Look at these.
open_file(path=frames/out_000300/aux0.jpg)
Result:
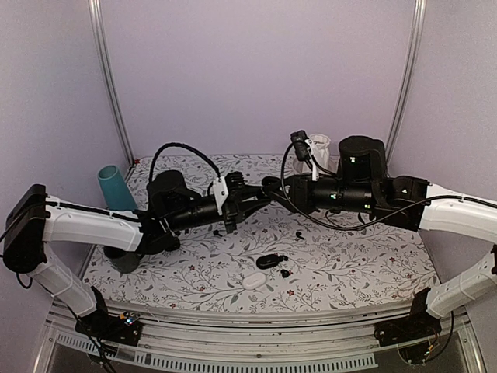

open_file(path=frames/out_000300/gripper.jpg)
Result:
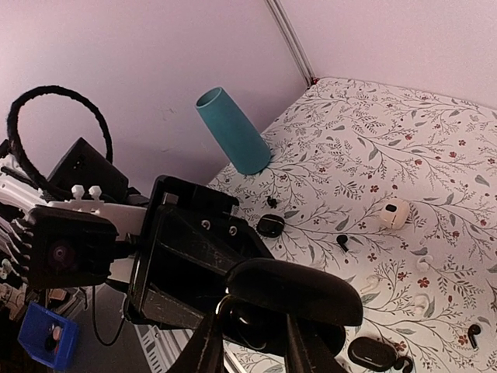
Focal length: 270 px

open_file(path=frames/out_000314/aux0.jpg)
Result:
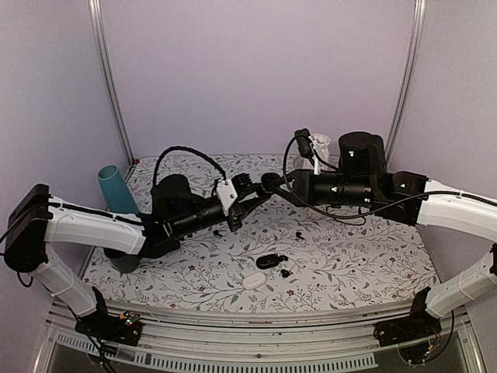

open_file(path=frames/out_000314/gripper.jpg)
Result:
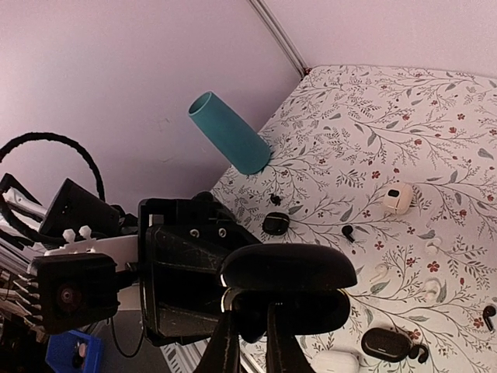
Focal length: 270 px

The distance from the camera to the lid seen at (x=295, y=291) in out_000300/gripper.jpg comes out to 8 cm.
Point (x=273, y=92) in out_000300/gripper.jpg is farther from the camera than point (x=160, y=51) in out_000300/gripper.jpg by 22 cm.
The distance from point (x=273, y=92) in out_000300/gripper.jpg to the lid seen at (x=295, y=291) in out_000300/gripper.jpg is 80 cm.
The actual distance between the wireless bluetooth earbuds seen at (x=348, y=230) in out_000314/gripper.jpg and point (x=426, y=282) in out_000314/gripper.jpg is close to 15 cm.
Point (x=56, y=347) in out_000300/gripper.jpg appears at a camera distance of 55 cm.
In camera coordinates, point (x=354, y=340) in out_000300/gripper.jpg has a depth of 29 cm.
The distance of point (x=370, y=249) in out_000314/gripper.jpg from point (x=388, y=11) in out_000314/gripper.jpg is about 50 cm.
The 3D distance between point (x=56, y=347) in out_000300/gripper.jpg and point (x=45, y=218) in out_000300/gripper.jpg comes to 84 cm.
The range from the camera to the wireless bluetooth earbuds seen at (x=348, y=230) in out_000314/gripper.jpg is 40 cm.
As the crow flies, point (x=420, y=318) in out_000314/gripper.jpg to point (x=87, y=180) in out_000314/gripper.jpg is 74 cm.
